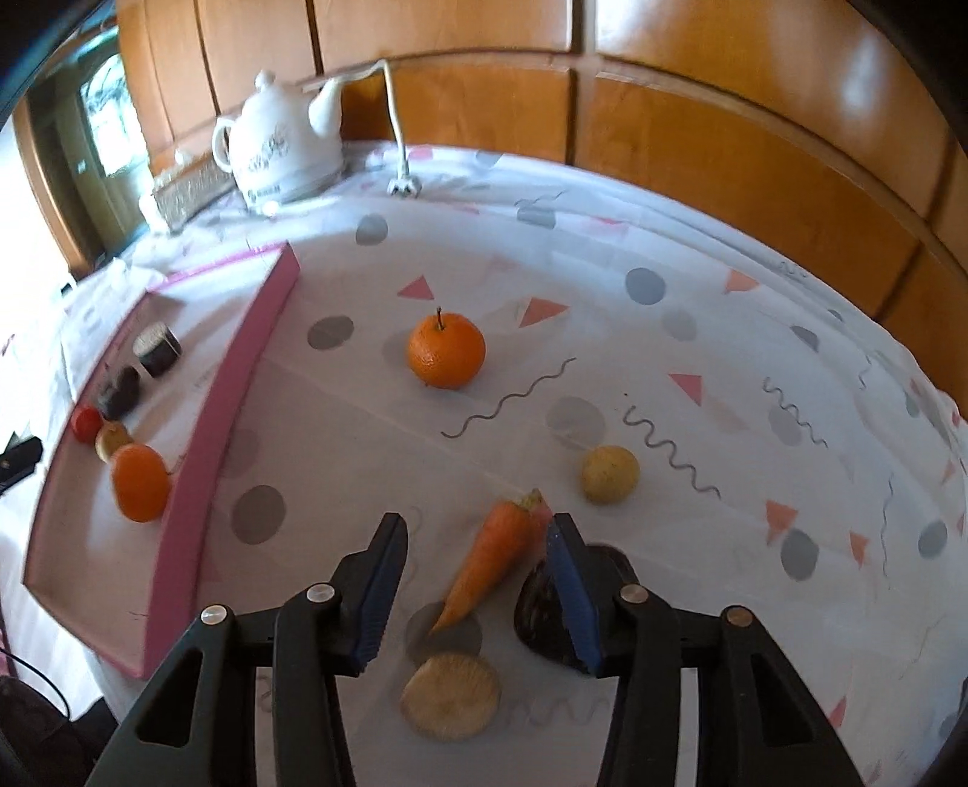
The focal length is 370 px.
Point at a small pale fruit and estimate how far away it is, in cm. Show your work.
Position in the image: (610, 468)
Edge pixels: (610, 445), (610, 503)
Apparent size = 503 − 445 = 58 px
Physical size ≈ 2.5 cm
Depth = focal length × physical size / apparent size = 370 × 2.5 / 58 = 15.9 cm
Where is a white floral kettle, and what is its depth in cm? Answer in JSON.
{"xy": [284, 151], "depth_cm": 30.4}
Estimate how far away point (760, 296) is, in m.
0.198
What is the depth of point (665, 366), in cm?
20.2
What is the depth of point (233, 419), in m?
0.180
